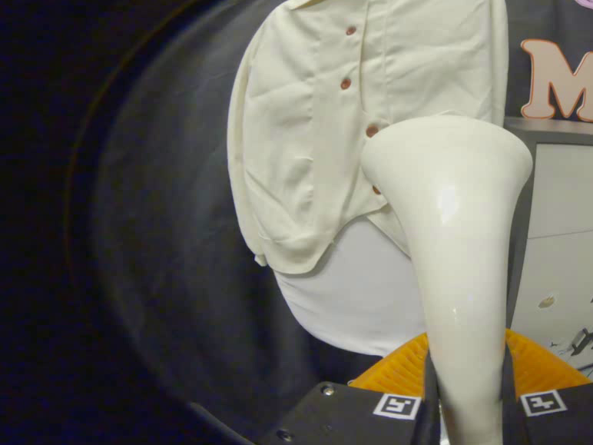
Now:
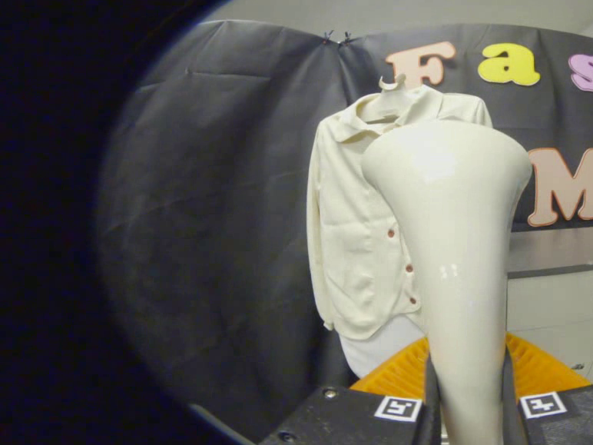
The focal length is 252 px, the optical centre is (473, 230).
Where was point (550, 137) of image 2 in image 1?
[548, 34]
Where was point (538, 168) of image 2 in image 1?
[535, 58]
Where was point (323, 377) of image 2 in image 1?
[276, 338]
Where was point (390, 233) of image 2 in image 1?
[344, 85]
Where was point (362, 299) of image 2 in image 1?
[298, 200]
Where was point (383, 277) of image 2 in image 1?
[328, 154]
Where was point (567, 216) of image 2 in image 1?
[565, 113]
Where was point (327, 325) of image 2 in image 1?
[259, 259]
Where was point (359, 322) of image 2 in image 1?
[296, 242]
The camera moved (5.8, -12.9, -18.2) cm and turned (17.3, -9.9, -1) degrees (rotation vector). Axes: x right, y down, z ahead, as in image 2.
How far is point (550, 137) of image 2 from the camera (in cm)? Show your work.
Match in image 1: (548, 34)
Lens distortion: too large to triangulate
Estimated depth ≈ 80.7 cm
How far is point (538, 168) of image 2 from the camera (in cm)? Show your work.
Match in image 1: (535, 58)
Lens distortion: too large to triangulate
Estimated depth ≈ 82.3 cm
